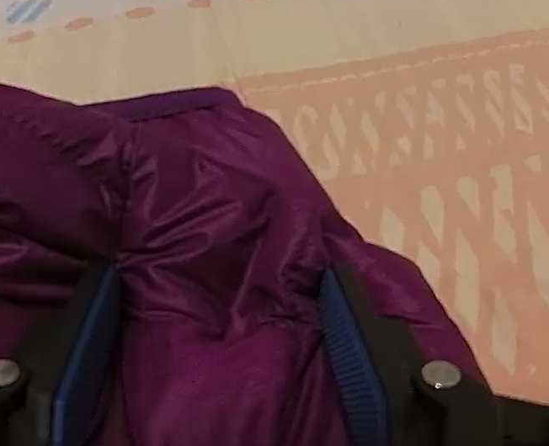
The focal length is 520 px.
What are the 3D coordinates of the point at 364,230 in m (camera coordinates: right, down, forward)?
(0.029, 0.003, 0.164)

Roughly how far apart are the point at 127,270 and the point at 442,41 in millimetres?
181

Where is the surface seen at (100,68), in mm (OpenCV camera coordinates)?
(-78, -69, 218)

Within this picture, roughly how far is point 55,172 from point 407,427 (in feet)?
0.291

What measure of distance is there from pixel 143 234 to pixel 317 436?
0.191 ft

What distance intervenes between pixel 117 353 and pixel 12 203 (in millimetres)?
39

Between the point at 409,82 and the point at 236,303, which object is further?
the point at 409,82

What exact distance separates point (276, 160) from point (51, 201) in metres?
0.059

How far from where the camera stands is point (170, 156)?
0.124 m

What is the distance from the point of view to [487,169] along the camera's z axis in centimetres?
17.6

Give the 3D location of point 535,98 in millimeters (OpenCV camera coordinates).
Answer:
(112, -49, 196)

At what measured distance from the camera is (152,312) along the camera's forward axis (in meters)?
0.107

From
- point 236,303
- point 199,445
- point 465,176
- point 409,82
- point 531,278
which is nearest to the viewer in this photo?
point 199,445

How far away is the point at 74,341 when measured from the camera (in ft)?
0.271

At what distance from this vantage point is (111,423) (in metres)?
0.085

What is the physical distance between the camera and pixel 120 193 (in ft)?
0.384

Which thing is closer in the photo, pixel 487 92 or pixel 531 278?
pixel 531 278

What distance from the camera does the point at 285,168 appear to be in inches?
5.33

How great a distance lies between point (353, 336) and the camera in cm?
9.2

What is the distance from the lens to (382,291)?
0.119 m

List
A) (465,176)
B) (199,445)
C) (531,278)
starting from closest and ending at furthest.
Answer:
(199,445)
(531,278)
(465,176)

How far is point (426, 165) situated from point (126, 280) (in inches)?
4.57

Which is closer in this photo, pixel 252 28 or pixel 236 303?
pixel 236 303
